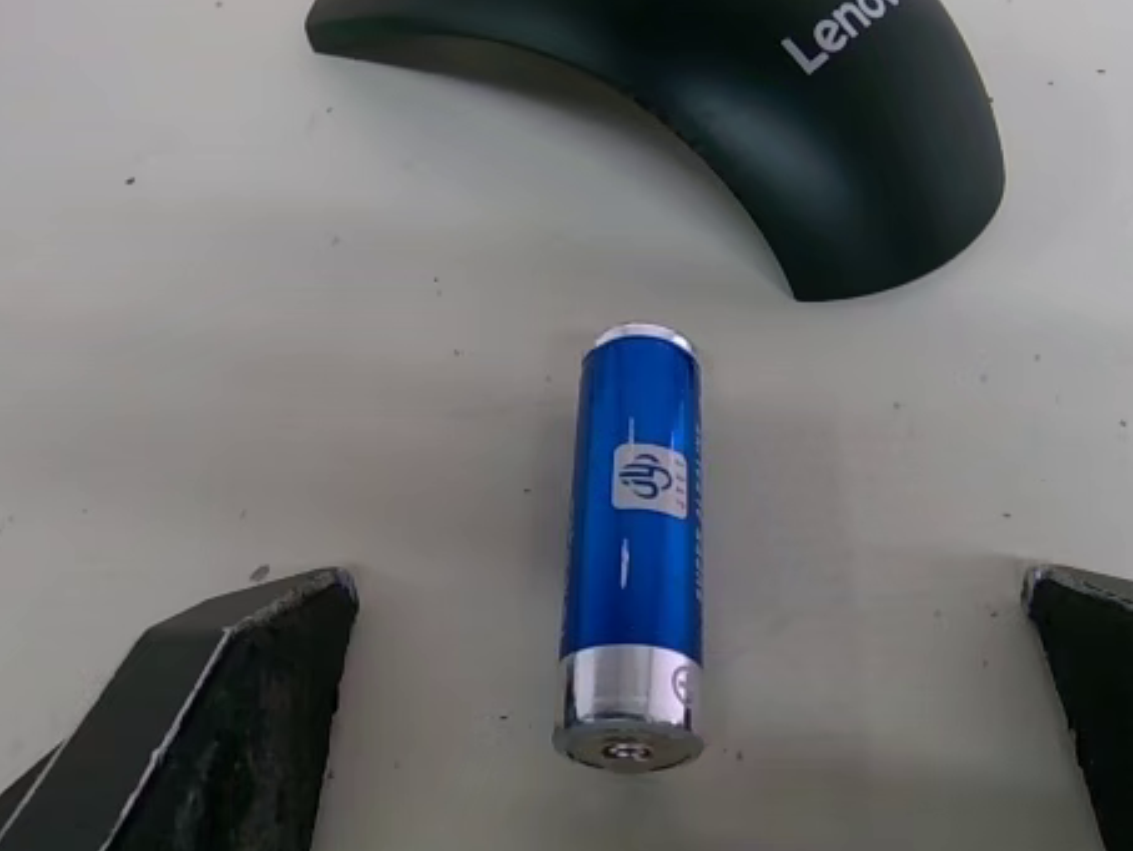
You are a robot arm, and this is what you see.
Looking at the battery, how wide is it?
Answer: 13mm.
Depth to the battery, please.
A) 91mm
B) 49mm
Answer: A)
